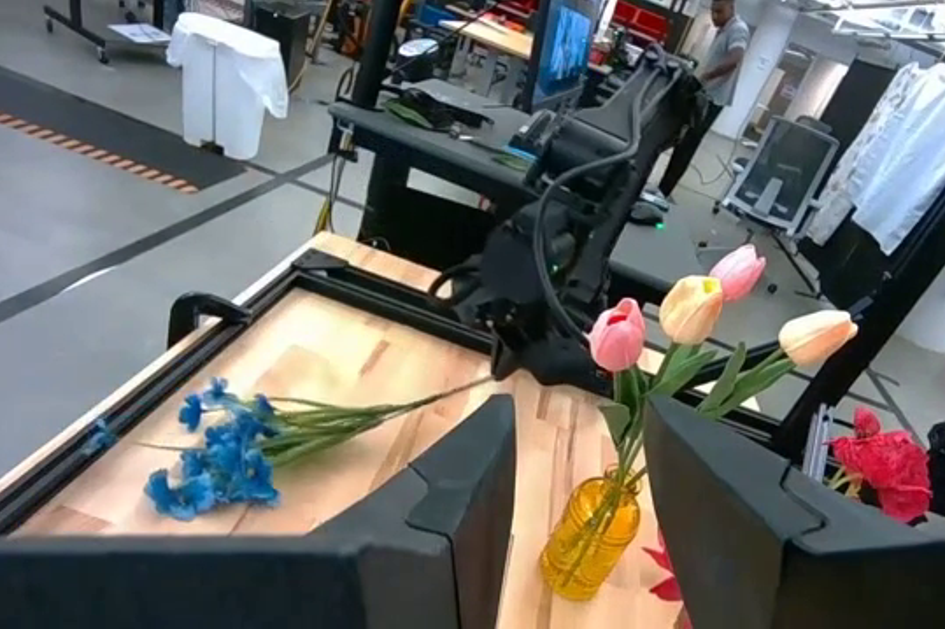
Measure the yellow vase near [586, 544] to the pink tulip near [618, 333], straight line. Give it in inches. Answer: I get 10.2 inches.
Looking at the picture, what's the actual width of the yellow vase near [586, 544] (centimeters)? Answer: Somewhere near 5.8 centimeters.
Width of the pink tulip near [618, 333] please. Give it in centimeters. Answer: 3.3 centimeters, roughly.
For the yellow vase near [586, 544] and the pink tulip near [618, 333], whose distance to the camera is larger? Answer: The yellow vase.
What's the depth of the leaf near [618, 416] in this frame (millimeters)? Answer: 394 millimeters from the camera.
